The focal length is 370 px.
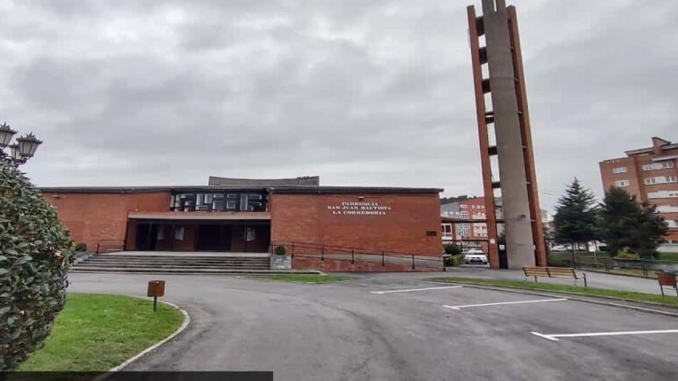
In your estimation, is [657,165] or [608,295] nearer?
[608,295]

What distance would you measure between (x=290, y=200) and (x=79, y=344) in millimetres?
19908

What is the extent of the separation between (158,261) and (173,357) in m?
18.9

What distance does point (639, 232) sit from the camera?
37047 millimetres

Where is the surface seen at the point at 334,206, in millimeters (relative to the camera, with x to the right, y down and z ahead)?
(-465, 1098, 25481)

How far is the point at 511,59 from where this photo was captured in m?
31.5

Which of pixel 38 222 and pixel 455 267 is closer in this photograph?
pixel 38 222

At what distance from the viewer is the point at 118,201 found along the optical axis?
1042 inches

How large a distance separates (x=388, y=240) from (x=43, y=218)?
22.7 m

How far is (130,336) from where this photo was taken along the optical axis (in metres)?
6.45

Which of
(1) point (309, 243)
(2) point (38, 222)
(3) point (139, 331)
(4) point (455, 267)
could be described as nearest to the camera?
(2) point (38, 222)

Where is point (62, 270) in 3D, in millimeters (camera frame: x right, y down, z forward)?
(-3117, 897, 3868)

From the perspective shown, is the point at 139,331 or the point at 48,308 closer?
the point at 48,308

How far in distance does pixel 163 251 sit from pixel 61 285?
26.4 metres

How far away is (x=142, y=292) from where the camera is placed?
12783 millimetres

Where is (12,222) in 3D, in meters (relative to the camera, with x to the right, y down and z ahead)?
(-3.08, 0.30, 3.19)

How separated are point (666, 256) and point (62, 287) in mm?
57754

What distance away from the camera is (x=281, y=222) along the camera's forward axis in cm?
2510

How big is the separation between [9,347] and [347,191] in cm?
2319

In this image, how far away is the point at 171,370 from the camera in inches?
196

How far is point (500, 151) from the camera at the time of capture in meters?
29.8

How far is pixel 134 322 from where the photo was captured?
7541 mm

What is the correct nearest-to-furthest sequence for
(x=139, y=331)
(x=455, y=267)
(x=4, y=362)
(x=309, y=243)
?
(x=4, y=362)
(x=139, y=331)
(x=309, y=243)
(x=455, y=267)
